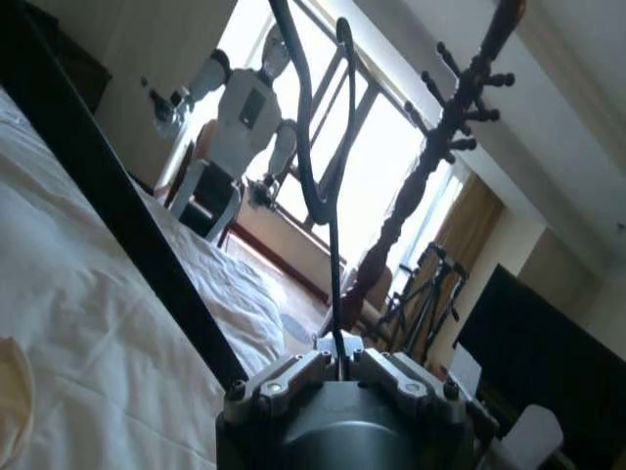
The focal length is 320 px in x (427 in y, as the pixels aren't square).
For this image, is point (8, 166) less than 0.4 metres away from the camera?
No.

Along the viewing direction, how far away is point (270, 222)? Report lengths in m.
4.13 metres.

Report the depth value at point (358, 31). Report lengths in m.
3.35 metres.

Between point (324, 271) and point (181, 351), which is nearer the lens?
Point (181, 351).

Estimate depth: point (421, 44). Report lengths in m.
3.10 metres.

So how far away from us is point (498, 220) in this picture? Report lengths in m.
4.62 metres.

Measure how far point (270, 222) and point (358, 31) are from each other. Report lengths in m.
1.97 metres.

